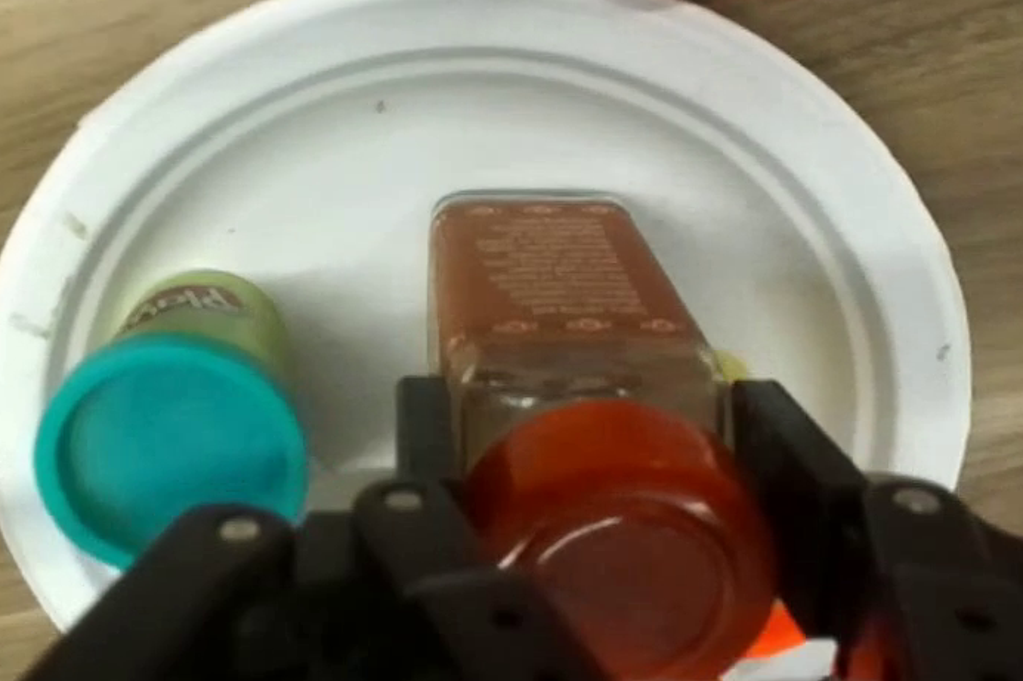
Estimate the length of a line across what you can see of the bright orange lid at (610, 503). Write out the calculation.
True size ≈ 4.0 cm
Edge pixels: (528, 420), (749, 644)
Size in pixels = √((749 - 528)² + (644 - 420)²) = 315 px
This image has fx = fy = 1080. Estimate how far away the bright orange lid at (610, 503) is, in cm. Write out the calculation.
Distance from the camera = focal length × true size / size in pixels = 1080 × 4.0 / 315 = 13.7 cm
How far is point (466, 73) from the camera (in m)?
0.213
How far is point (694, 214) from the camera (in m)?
0.235
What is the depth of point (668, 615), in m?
0.138
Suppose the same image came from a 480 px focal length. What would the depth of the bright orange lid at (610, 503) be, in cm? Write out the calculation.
Distance from the camera = focal length × true size / size in pixels = 480 × 4.0 / 315 = 6.1 cm
